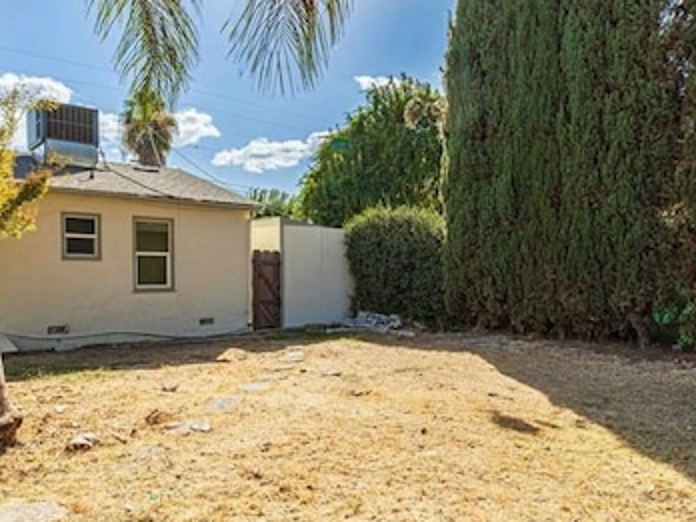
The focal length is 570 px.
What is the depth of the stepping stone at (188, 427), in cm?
418.4
